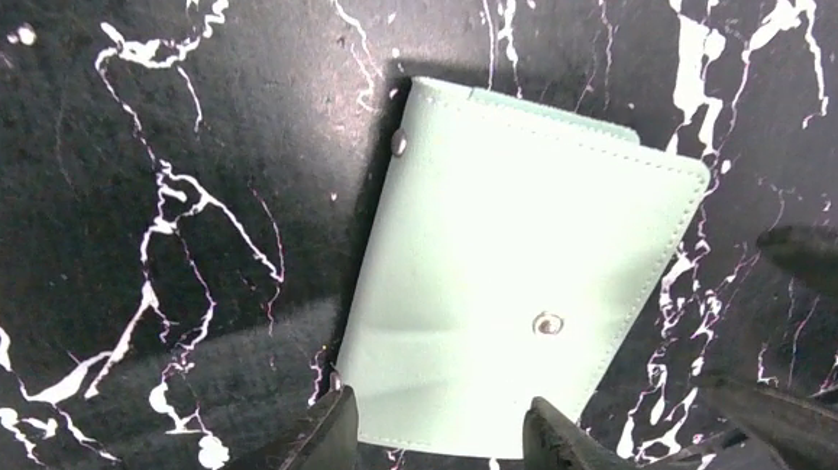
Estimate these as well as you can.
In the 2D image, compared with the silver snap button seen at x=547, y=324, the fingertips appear lower.
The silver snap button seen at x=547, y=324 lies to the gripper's right.
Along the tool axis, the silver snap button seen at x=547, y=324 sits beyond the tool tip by 0.030m.
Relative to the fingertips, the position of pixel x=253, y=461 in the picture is lower.
